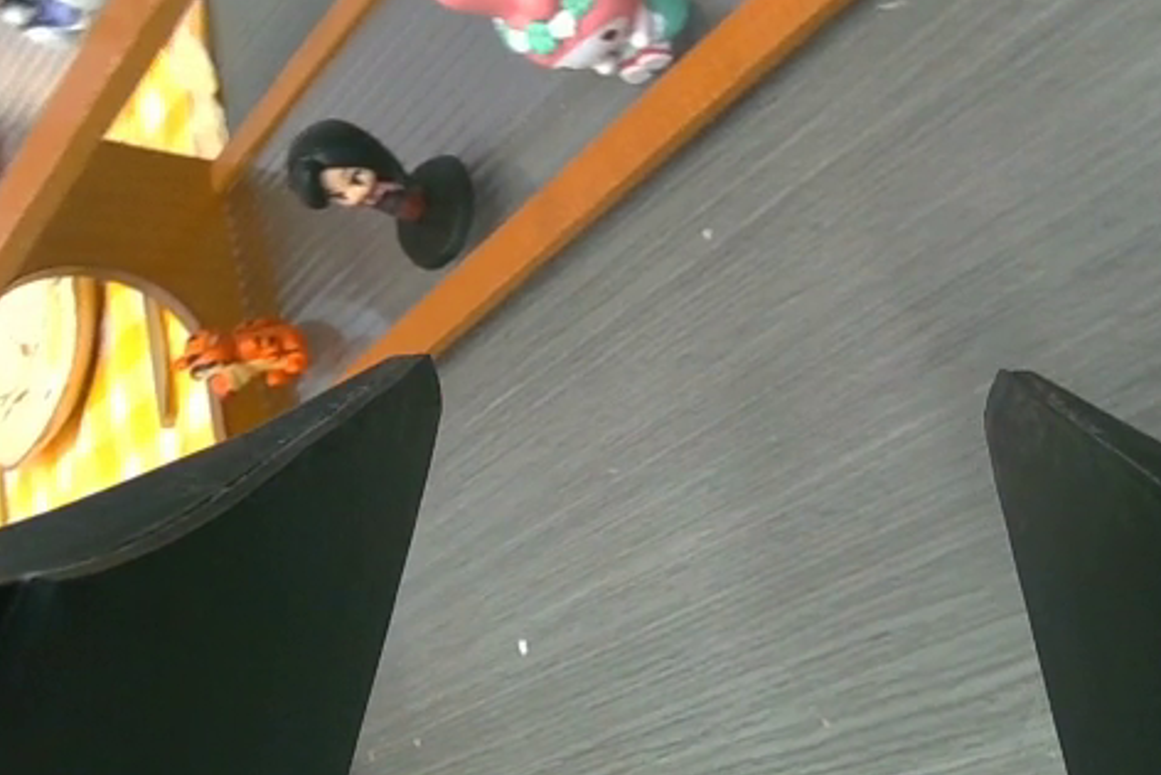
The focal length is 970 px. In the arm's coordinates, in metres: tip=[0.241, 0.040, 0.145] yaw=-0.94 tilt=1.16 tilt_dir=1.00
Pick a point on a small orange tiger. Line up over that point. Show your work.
Small orange tiger: at (259, 348)
Where the gripper would land: (1038, 404)
Offset right in the picture ~ -0.325 m
Offset up in the picture ~ 0.024 m
Picture right, in the arm's axes = (cos(yaw), sin(yaw)) = (cos(-0.94), sin(-0.94)) = (0.590, -0.808)
Picture up, in the arm's axes = (-sin(yaw), cos(yaw)) = (0.808, 0.590)
Move = offset right * picture right + offset up * picture up = -0.325 * (0.590, -0.808) + 0.024 * (0.808, 0.590) = (-0.172, 0.277) m
New position = tip + move = (0.241, 0.040) + (-0.172, 0.277) = (0.069, 0.317) m
Length of the move = sqrt((-0.172)**2 + 0.277**2) = 0.326 m
Lined up to begin with (within 0.02 m)? 0.326 >= 0.02, so no
